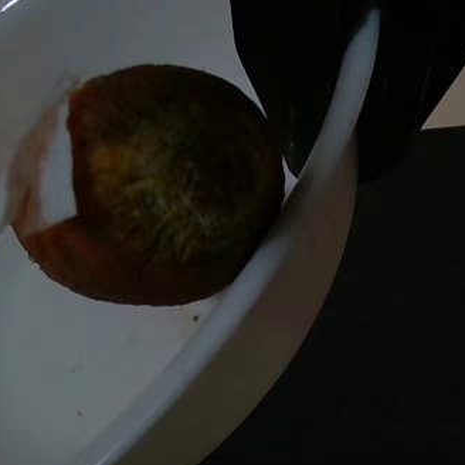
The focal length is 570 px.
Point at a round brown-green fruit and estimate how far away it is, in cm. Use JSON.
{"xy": [179, 173], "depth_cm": 7.0}
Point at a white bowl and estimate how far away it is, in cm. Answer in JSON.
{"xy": [9, 403], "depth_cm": 13.9}
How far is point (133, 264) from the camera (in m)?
0.07
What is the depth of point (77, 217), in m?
0.07
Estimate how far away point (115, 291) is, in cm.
7.6
